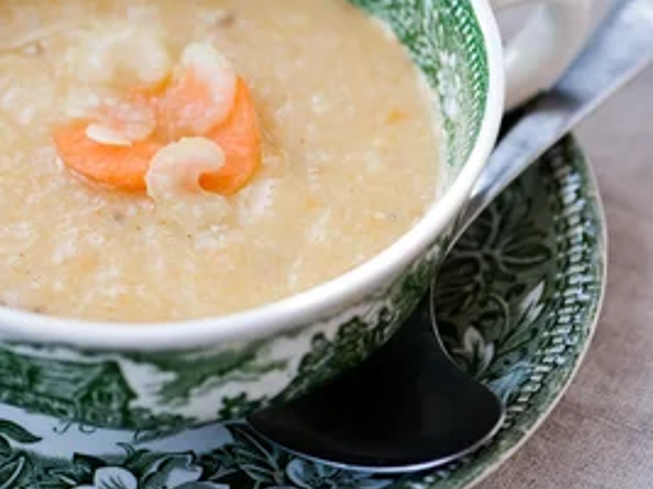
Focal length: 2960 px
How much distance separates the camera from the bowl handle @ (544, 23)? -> approximately 50.9 cm
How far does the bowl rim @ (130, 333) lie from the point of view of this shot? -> approximately 43.3 cm
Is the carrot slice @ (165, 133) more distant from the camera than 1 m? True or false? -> false
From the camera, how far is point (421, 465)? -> approximately 45.5 cm
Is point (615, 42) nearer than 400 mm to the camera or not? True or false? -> false
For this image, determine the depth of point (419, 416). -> approximately 46.3 cm
